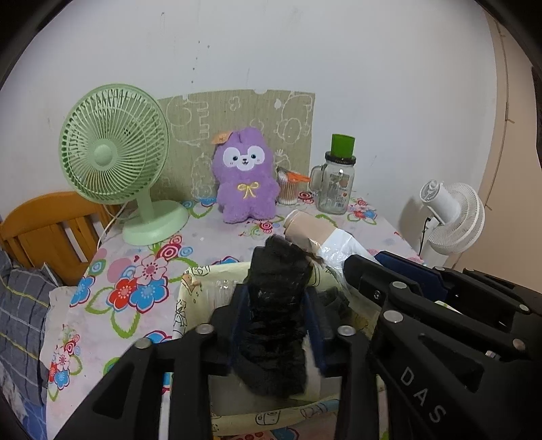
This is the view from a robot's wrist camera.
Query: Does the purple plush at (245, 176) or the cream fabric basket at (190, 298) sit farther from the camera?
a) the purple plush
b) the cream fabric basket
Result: a) the purple plush
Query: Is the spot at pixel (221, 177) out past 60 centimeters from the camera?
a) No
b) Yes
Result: a) No
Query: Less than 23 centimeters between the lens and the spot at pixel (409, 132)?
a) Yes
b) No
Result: b) No
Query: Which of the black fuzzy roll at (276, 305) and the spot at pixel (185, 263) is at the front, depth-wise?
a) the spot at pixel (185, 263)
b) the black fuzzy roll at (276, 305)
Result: b) the black fuzzy roll at (276, 305)
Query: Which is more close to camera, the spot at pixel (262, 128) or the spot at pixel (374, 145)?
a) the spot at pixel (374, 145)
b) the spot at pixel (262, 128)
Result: b) the spot at pixel (262, 128)
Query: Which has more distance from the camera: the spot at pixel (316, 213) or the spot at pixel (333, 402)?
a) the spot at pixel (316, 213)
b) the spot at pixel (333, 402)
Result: a) the spot at pixel (316, 213)
